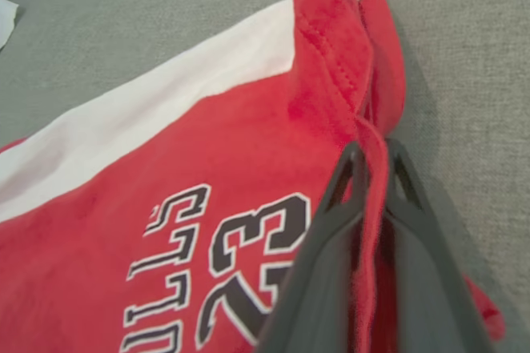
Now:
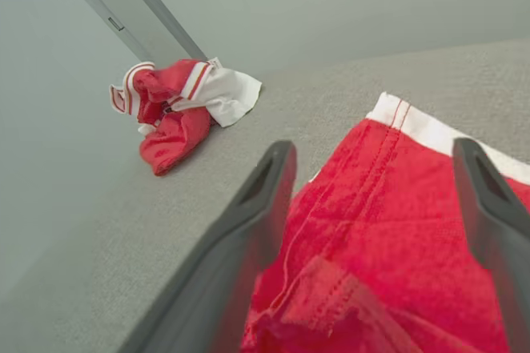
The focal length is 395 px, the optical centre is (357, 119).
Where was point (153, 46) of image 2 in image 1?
out of view
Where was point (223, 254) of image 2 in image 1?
on the gripper
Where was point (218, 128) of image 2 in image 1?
out of view
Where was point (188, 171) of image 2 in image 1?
out of view
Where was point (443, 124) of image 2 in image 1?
[189, 49]
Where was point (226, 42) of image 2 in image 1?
out of view
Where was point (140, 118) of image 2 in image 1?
out of view
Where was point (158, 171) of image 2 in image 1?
out of view
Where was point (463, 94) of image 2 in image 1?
out of view
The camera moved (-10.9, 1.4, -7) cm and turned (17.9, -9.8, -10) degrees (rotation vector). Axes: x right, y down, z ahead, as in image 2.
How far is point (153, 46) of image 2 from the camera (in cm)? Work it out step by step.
In image 1: out of view, so can't triangulate
Depth by eye ≈ 91.9 cm
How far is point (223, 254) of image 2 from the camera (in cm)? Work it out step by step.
In image 1: it moves with the camera, so can't triangulate
Depth by eye ≈ 7.4 cm
